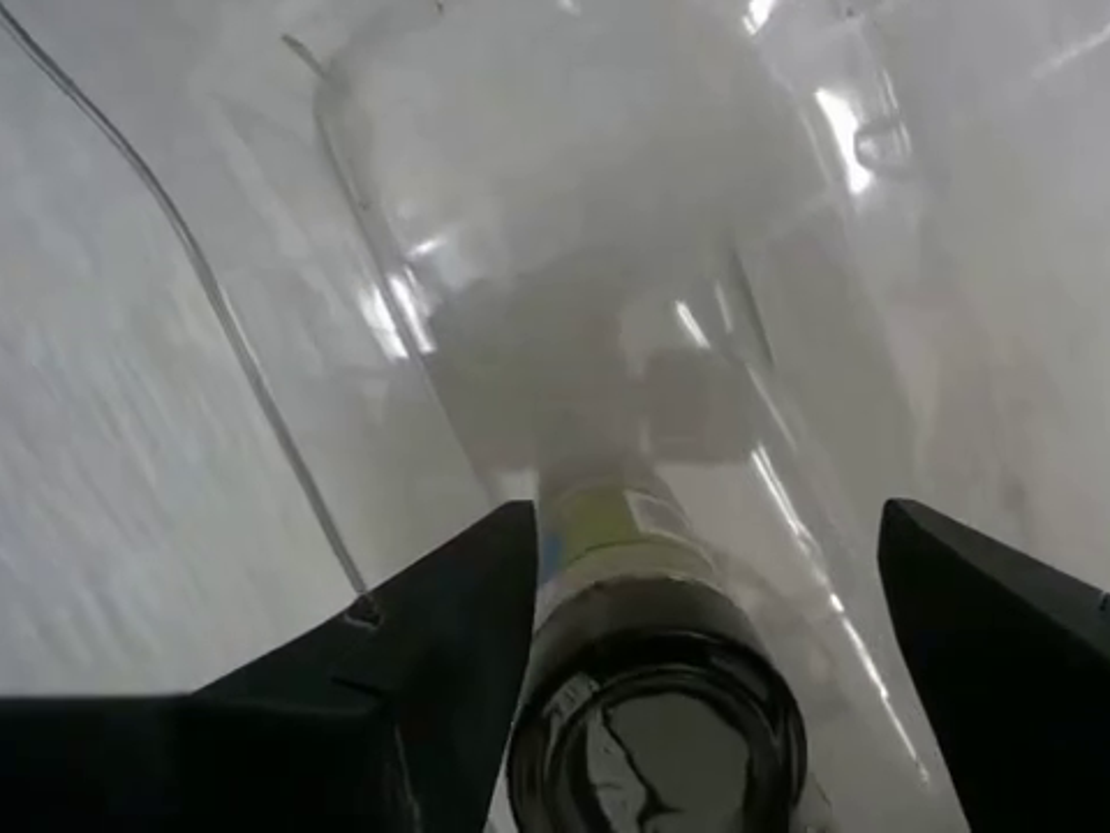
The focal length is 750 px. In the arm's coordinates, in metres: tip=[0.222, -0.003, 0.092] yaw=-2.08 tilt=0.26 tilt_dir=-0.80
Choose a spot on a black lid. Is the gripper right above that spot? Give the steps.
Black lid: pixel (655, 741)
Spot straight below the gripper: (665, 438)
Error right in the image: about -0.011 m
Error up in the image: about -0.026 m
Image right, in the arm's axes = (cos(yaw), sin(yaw)) = (cos(-2.08), sin(-2.08)) = (-0.487, -0.873)
Image up, in the arm's axes = (-sin(yaw), cos(yaw)) = (0.873, -0.487)
Move = error right * image right + error up * image up = -0.011 * (-0.487, -0.873) + (-0.026) * (0.873, -0.487) = (-0.017, 0.022) m
New position = tip + move = (0.222, -0.003) + (-0.017, 0.022) = (0.205, 0.019) m
Distance to move = sqrt((-0.017)^2 + 0.022^2) = 0.028 m
Lined up (within 0.02 m)? 0.028 >= 0.02, so no
